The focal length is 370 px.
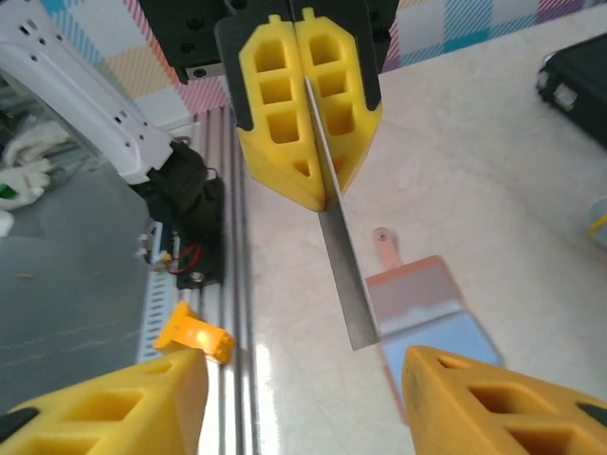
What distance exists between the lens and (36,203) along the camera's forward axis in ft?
2.43

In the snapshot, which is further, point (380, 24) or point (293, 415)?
point (293, 415)

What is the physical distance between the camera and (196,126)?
74.8 cm

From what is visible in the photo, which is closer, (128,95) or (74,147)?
(128,95)

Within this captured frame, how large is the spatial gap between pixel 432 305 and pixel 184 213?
322 millimetres

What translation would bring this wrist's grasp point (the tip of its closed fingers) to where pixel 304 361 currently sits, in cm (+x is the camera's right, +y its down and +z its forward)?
(0.5, 11.2, 31.8)

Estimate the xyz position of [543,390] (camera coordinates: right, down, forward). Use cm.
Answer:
(4.5, 3.0, 6.7)

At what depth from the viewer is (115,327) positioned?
509 mm

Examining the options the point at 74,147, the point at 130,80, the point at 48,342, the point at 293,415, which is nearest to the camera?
the point at 293,415

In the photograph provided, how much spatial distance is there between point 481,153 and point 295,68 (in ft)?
1.54

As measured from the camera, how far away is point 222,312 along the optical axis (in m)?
0.48

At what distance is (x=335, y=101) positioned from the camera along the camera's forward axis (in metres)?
0.13

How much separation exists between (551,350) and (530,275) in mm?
81

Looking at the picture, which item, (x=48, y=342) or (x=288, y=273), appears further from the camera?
(x=48, y=342)

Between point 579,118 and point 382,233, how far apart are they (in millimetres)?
293

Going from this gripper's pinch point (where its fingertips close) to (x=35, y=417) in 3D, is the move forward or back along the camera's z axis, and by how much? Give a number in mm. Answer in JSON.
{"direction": "back", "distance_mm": 31}

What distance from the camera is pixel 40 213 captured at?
0.71 meters

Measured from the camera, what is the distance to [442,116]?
580 mm

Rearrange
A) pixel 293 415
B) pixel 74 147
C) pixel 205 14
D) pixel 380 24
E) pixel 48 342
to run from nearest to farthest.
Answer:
pixel 205 14 < pixel 380 24 < pixel 293 415 < pixel 48 342 < pixel 74 147

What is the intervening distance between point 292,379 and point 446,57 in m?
0.60

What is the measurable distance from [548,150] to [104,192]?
0.73 meters

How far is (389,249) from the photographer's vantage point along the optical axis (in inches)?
18.29

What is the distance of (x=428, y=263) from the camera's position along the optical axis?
0.44 metres

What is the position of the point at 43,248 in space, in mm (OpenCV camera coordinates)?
(-451, 35, 650)

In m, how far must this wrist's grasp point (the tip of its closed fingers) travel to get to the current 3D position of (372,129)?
0.08

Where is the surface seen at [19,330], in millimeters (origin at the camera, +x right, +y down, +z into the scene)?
(-419, 152, 552)

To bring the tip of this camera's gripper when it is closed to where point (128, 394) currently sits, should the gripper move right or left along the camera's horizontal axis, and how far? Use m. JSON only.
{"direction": "left", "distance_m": 0.034}
